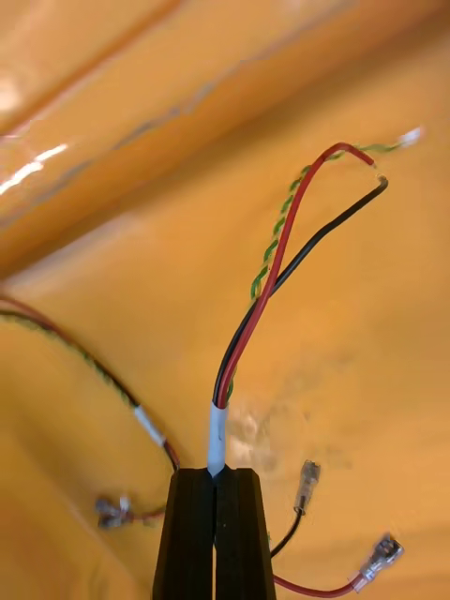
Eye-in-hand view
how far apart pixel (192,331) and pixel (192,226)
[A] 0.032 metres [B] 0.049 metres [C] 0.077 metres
B
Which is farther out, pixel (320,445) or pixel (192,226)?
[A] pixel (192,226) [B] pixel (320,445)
B
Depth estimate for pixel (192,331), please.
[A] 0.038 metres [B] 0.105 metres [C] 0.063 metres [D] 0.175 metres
D
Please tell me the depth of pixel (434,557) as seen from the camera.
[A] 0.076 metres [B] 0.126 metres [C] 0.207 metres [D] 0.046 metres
C
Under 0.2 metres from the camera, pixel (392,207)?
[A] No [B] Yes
B
